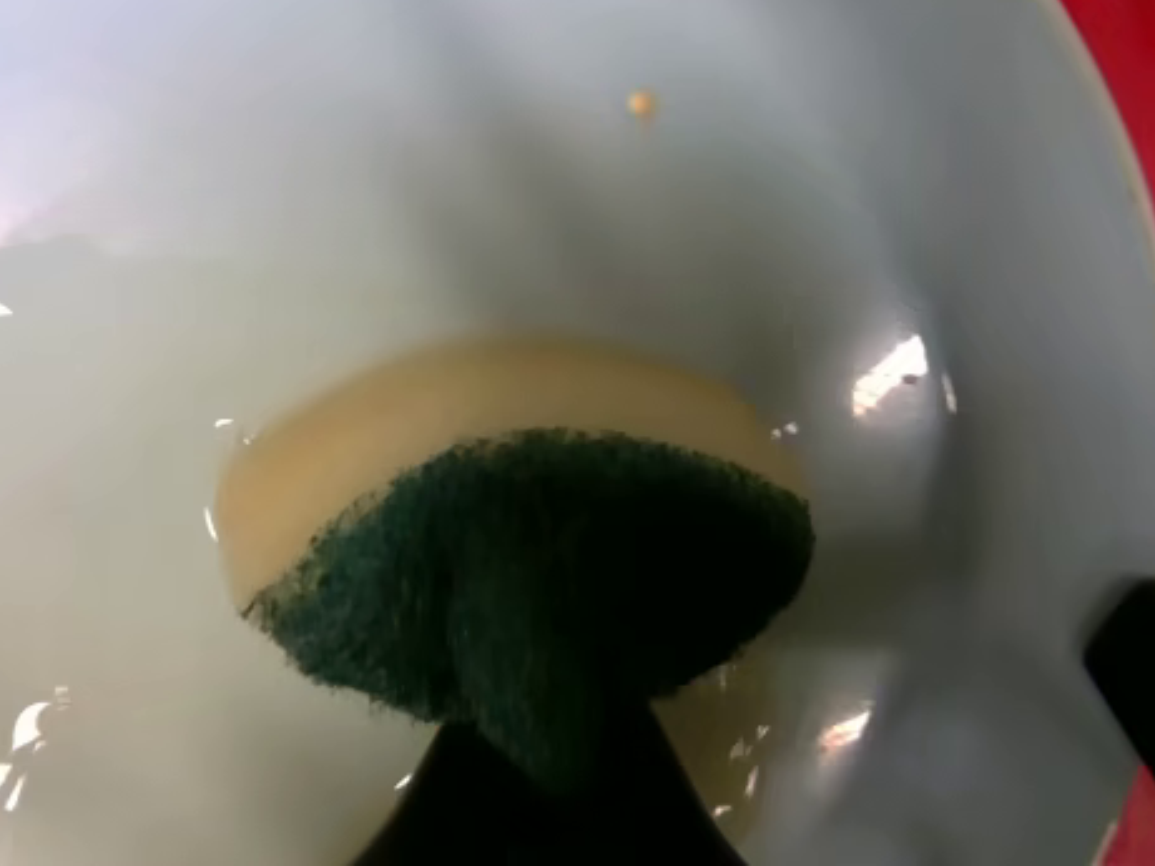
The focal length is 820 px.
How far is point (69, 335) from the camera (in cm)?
7.8
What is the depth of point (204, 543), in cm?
8.6
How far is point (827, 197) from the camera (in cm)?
9.4
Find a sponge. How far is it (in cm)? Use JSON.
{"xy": [513, 525], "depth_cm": 6.8}
